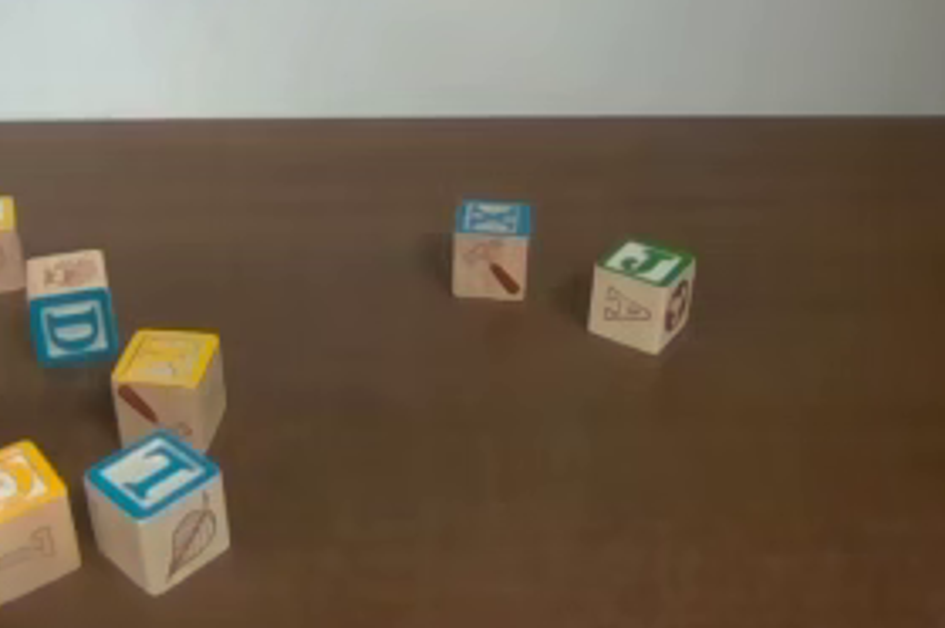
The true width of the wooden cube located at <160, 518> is 43 mm.
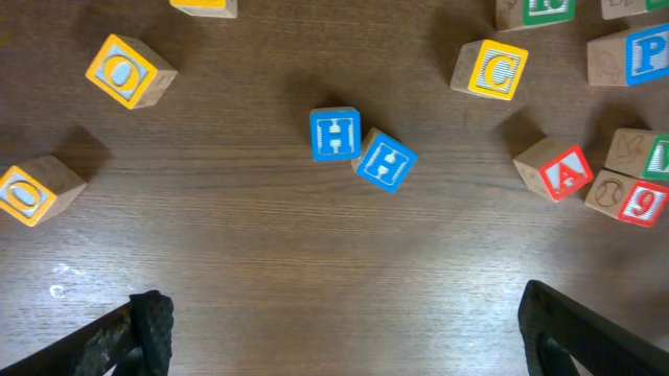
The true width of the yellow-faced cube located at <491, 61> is 40 mm.
